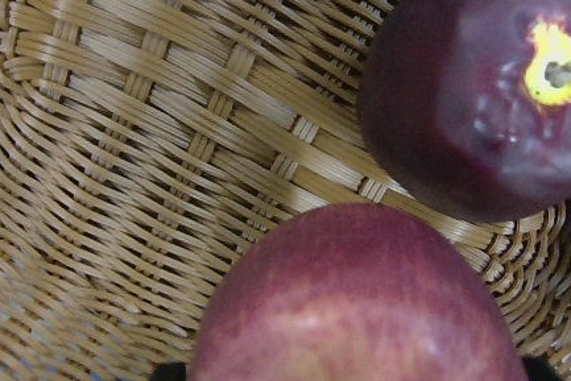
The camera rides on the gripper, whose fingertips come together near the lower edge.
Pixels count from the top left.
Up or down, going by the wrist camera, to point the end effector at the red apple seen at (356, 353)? Up.
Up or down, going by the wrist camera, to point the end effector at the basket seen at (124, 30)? Up.
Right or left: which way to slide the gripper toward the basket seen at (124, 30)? Left.
